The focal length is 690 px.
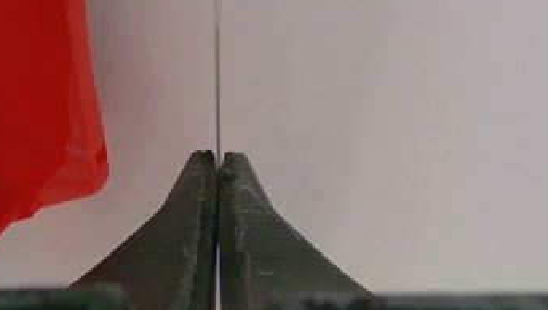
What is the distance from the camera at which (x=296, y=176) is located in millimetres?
248

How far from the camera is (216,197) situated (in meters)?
0.116

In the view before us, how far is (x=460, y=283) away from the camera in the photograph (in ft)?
0.772

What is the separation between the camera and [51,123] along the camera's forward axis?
0.774ft

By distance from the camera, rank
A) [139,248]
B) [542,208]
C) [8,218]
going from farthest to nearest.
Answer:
1. [8,218]
2. [542,208]
3. [139,248]

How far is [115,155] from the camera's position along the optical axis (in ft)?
0.870

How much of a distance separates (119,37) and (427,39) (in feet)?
0.384

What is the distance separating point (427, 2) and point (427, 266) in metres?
0.089

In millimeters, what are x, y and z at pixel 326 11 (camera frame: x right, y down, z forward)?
(19, -52, 245)

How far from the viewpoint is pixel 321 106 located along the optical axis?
0.246m

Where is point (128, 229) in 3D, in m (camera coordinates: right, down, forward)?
(-0.056, 0.028, 0.262)

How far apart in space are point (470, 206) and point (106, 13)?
0.504 feet

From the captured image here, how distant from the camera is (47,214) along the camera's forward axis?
274 millimetres

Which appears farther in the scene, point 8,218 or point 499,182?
point 8,218

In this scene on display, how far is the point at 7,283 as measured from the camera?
27.8 centimetres

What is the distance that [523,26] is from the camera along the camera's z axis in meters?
0.229

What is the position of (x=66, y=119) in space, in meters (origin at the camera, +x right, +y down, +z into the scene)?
(-0.071, -0.012, 0.231)

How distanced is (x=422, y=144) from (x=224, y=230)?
0.148m

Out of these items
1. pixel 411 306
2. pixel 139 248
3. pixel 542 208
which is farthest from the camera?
pixel 542 208

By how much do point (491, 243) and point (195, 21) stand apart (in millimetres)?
130

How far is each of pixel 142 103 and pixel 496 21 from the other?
131mm

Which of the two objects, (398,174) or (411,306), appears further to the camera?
(398,174)
